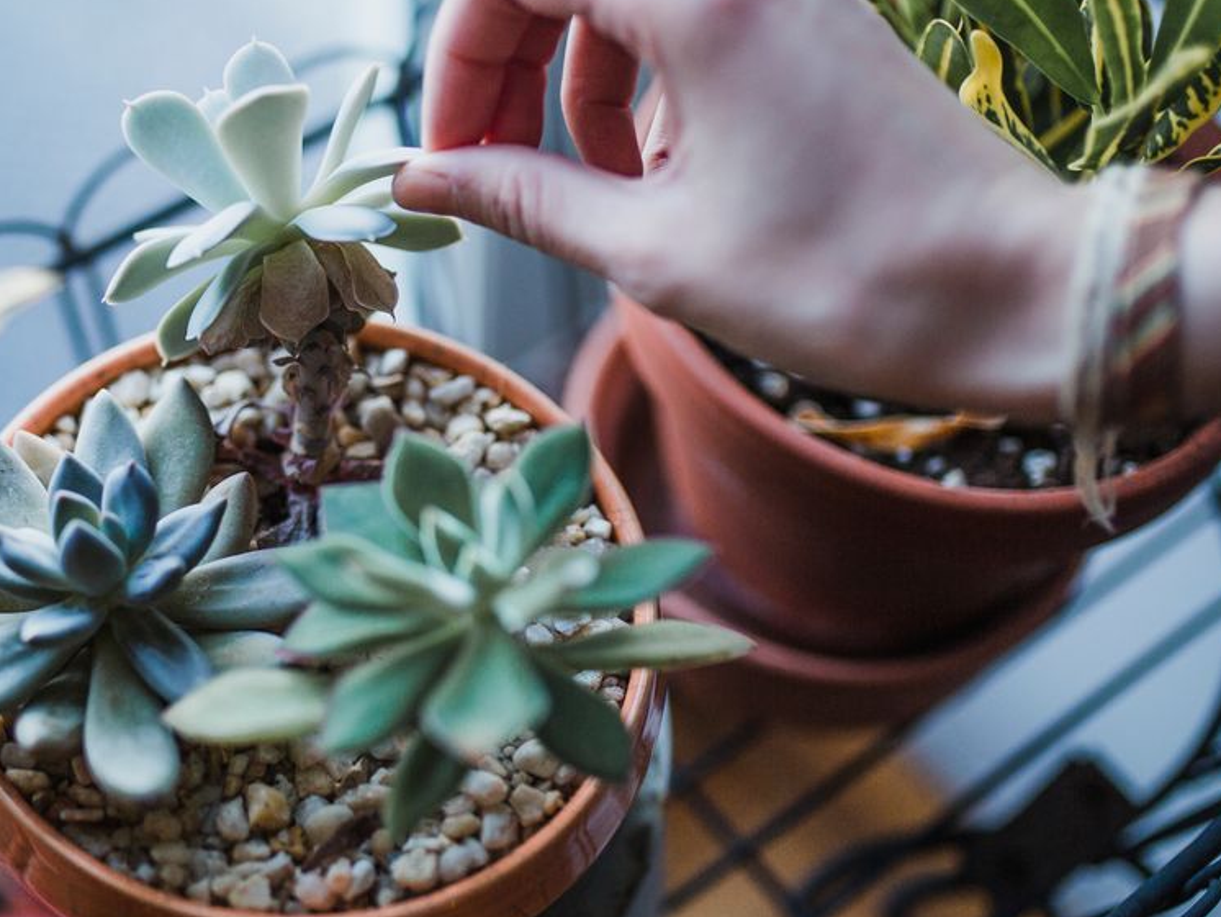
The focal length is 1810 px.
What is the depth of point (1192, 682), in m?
0.608
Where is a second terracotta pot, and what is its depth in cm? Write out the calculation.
Location: (863, 514)
Opposite edges: (662, 464), (1157, 514)
Apparent span = √((1157 - 662)² + (514 - 464)²) = 498 px
Real span ≈ 12.3 cm
Depth = focal length · real span / apparent span = 1810 · 12.3 / 498 = 44.7 cm
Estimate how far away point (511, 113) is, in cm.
36.2
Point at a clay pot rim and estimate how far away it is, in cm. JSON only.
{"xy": [414, 907], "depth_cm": 31.1}
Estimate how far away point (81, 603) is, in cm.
32.5
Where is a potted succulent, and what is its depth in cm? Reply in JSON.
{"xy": [288, 605], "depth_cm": 32.9}
